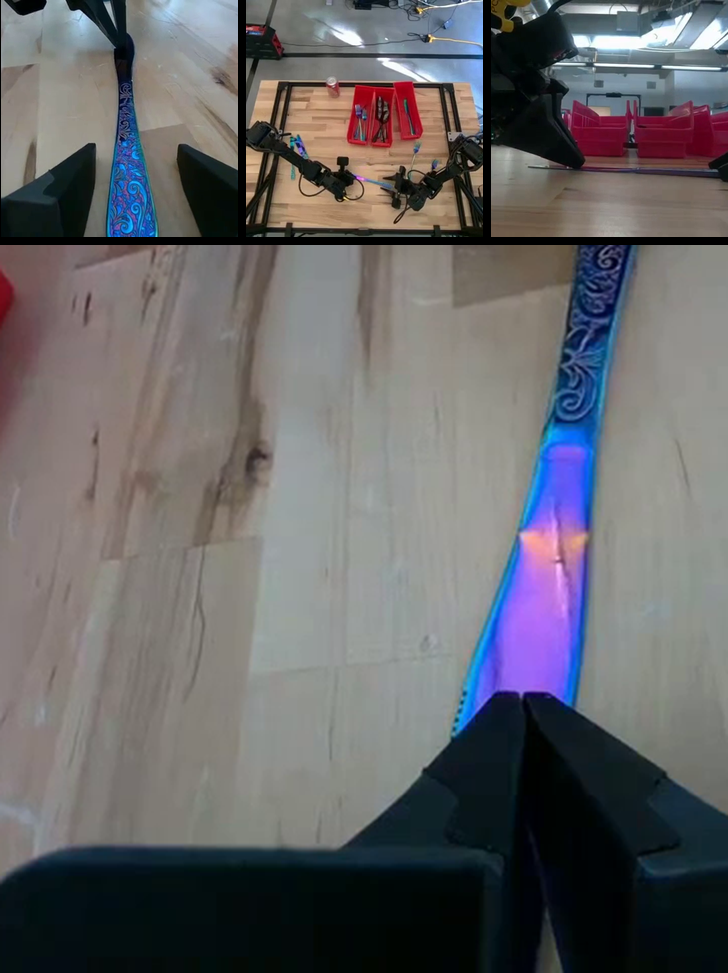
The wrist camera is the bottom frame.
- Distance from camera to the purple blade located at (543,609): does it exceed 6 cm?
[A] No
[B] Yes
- B
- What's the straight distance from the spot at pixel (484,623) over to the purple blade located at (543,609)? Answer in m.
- 0.011 m
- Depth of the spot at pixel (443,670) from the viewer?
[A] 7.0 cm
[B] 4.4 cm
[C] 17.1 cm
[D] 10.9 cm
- D
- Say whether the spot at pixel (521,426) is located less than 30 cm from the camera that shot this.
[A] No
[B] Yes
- B
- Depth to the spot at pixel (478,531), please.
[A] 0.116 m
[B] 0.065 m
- A
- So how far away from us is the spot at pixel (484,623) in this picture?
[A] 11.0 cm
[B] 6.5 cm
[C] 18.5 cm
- A
